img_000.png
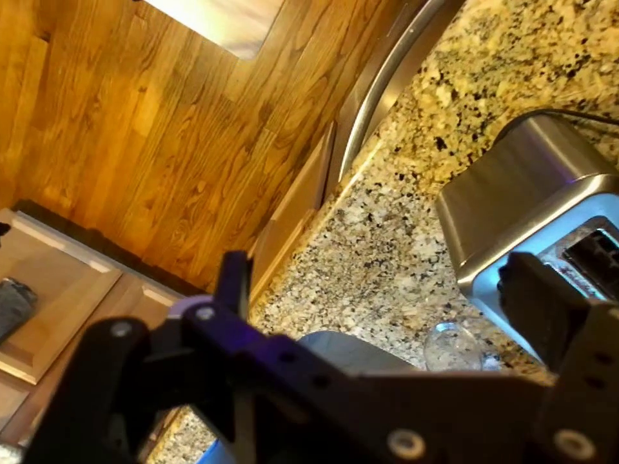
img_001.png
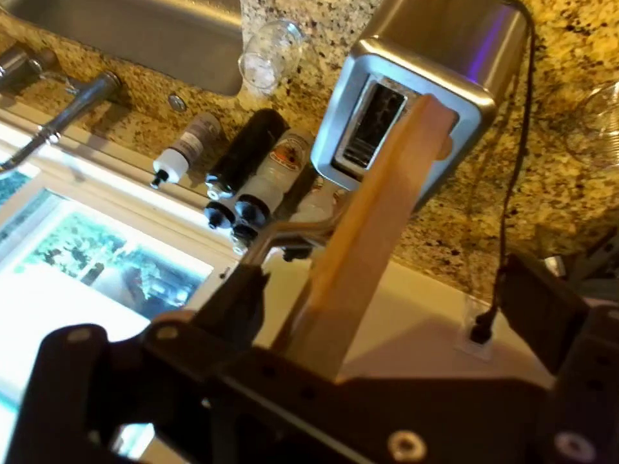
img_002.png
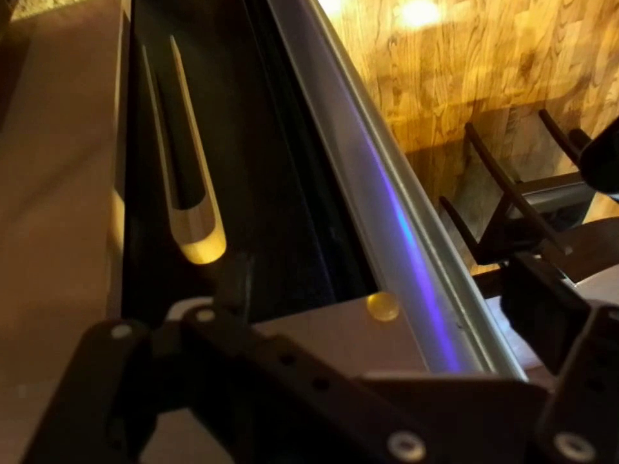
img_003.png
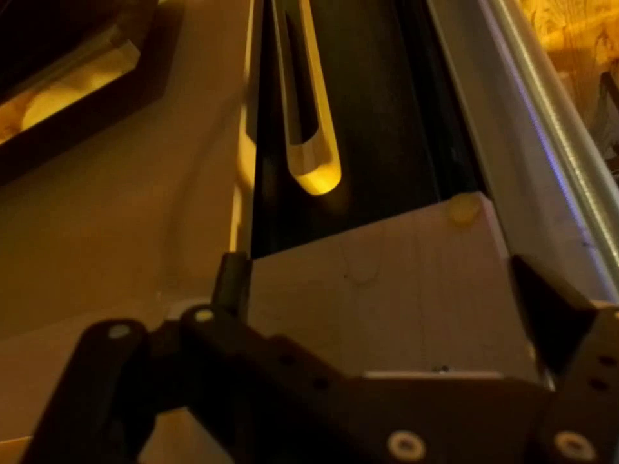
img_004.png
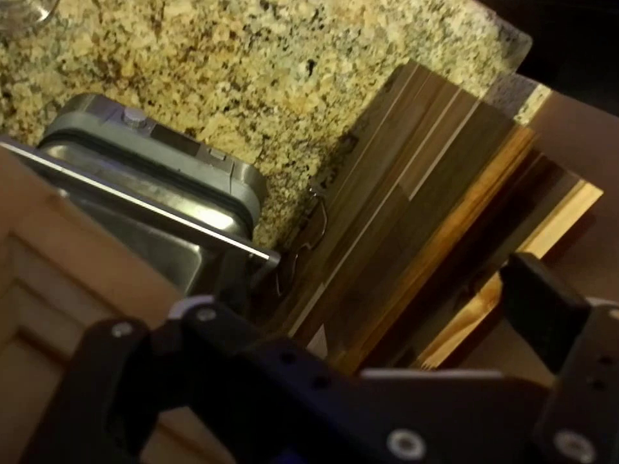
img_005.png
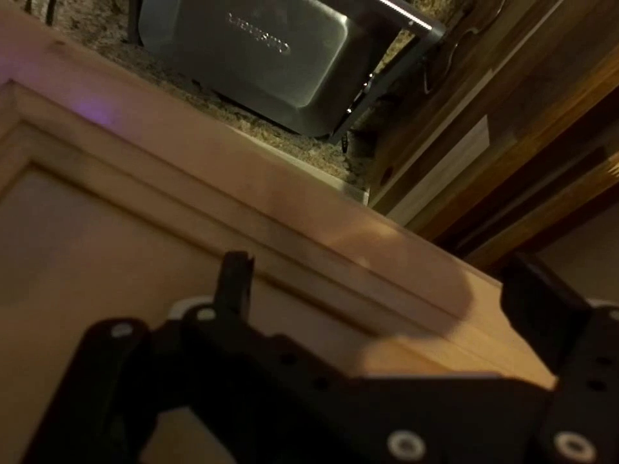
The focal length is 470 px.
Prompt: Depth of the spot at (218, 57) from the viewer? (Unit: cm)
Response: Roughly 57.2 cm

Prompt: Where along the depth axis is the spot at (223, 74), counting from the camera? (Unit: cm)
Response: Roughly 59.0 cm

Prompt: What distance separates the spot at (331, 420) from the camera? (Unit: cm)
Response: Roughly 7.5 cm

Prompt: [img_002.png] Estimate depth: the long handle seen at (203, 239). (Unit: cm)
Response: Roughly 24.3 cm

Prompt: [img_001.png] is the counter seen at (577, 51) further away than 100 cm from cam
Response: No

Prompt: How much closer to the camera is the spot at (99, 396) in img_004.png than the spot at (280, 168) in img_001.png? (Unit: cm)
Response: 83.5 cm

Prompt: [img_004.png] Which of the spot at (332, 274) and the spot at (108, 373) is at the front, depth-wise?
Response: The spot at (108, 373)

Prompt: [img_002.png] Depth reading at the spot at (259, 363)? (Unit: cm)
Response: Roughly 8.9 cm

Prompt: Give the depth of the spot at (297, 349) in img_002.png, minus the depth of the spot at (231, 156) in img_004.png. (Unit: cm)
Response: -56.8 cm

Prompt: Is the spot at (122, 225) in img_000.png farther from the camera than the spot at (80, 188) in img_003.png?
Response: Yes

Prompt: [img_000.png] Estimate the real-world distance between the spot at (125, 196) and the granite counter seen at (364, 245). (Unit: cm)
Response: Roughly 140.6 cm

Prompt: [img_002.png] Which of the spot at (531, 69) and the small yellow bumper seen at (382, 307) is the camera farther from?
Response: The spot at (531, 69)

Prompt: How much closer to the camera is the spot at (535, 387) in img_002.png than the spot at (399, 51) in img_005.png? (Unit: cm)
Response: 41.8 cm

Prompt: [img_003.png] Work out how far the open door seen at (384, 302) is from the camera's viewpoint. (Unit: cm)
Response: Roughly 15.8 cm

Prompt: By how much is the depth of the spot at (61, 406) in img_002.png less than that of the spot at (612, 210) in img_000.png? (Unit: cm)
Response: 35.3 cm

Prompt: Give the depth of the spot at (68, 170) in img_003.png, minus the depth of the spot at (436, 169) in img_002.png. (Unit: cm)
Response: -199.3 cm

